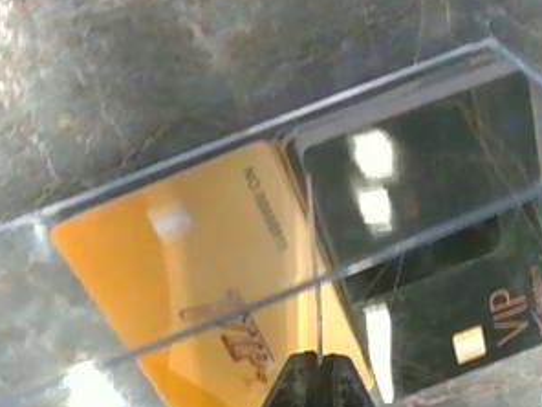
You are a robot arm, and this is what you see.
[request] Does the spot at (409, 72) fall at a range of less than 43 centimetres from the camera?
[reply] Yes.
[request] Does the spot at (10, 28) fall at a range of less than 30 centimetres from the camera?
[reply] Yes.
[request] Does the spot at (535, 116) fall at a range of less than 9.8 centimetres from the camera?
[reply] No.
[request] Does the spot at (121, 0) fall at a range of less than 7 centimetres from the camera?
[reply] No.
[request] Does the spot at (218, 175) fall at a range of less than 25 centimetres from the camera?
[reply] Yes.
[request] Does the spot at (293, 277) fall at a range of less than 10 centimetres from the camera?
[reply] No.
